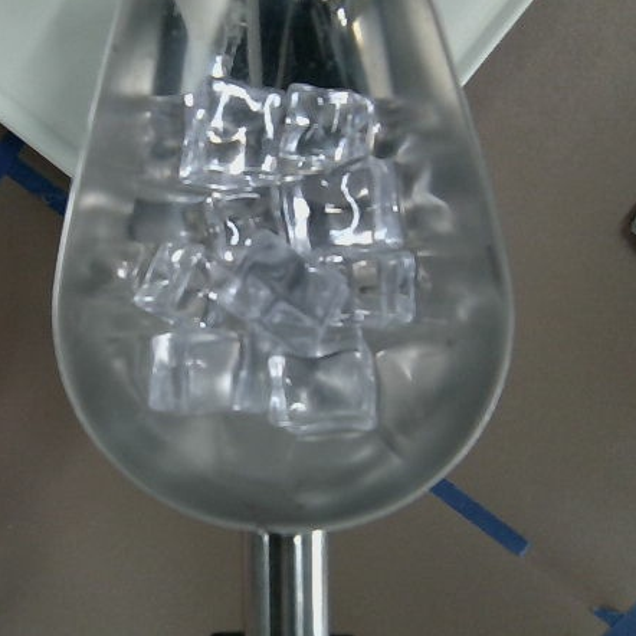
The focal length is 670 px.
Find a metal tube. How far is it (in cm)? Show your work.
Location: (285, 564)
Opposite edges: (244, 598), (325, 596)
Span in the image = √((325 − 244)² + (598 − 596)²) = 81 px
Actual span ≈ 1.4 cm
Distance = focal length × actual span ÷ span in the image = 670 × 1.4 ÷ 81 = 11.6 cm
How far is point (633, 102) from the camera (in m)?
0.30
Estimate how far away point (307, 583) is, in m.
0.12
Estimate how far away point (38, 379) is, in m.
0.33
